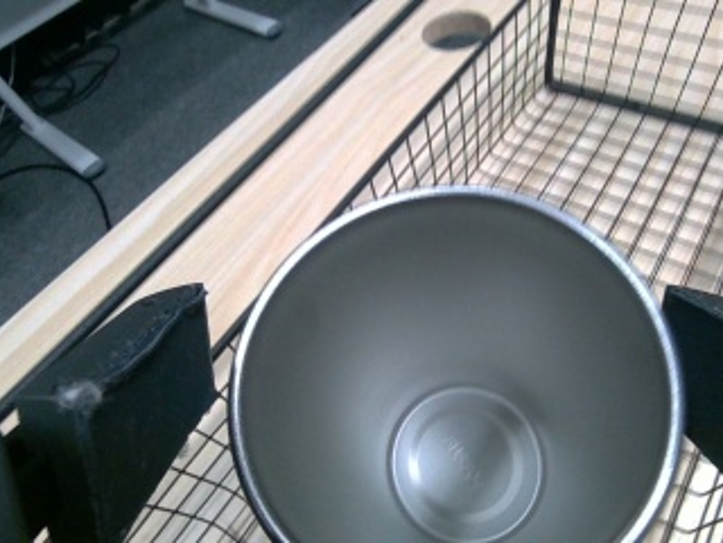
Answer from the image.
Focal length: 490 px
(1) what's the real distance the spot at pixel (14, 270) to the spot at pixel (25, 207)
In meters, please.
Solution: 0.24
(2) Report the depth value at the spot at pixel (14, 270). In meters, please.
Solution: 1.31
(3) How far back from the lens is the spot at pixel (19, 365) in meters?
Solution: 0.27
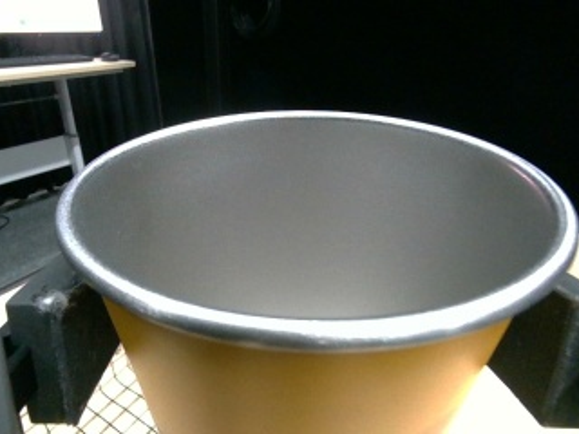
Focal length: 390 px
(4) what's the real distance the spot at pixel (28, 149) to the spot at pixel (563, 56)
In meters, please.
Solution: 1.99
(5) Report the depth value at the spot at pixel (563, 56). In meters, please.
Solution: 0.98
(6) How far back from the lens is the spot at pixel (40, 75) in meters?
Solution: 1.33
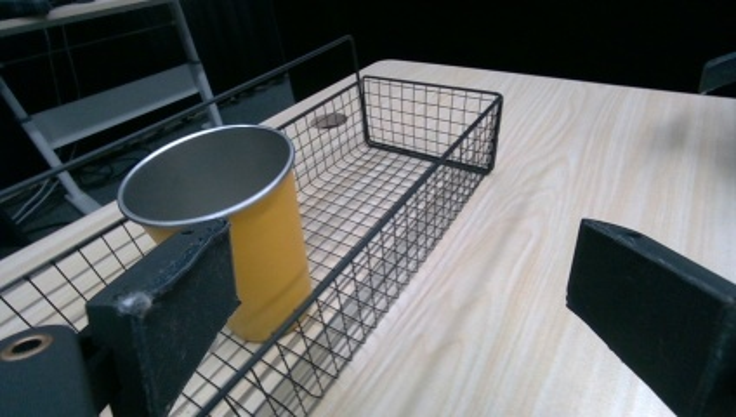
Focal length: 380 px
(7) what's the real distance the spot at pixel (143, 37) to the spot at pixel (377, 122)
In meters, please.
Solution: 1.89
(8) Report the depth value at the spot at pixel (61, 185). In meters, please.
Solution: 1.76
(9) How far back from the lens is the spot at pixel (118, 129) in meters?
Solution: 2.04
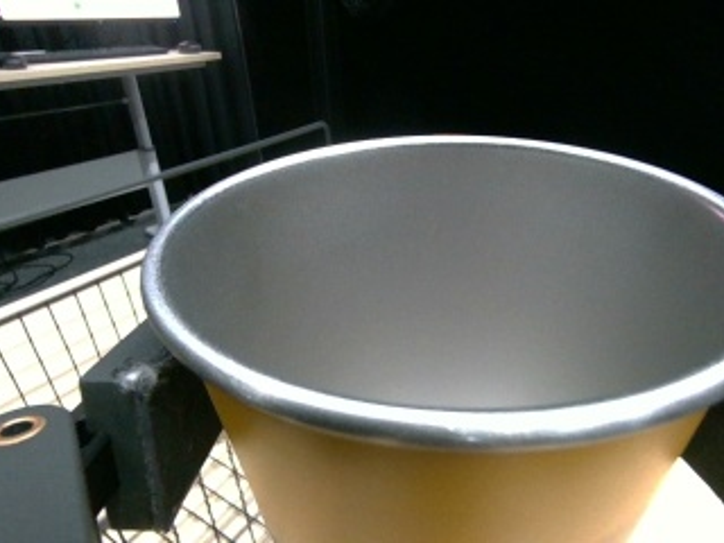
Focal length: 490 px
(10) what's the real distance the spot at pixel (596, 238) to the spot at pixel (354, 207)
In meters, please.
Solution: 0.04
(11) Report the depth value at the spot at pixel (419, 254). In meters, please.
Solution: 0.10
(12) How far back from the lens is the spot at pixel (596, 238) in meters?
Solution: 0.08
